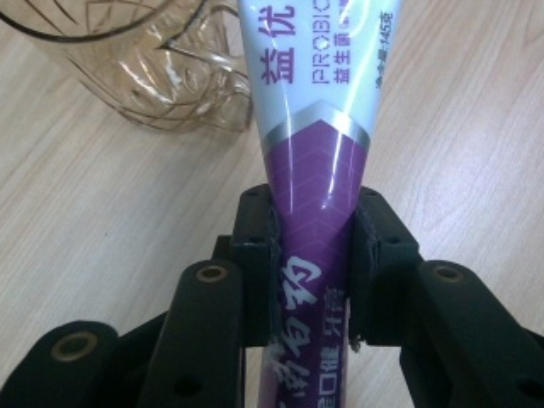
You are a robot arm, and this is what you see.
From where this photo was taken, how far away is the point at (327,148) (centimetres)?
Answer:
About 8.2 centimeters.
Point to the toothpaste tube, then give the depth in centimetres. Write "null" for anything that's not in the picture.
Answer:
(313,109), 7.9 centimeters
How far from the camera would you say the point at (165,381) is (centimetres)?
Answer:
About 5.0 centimeters.
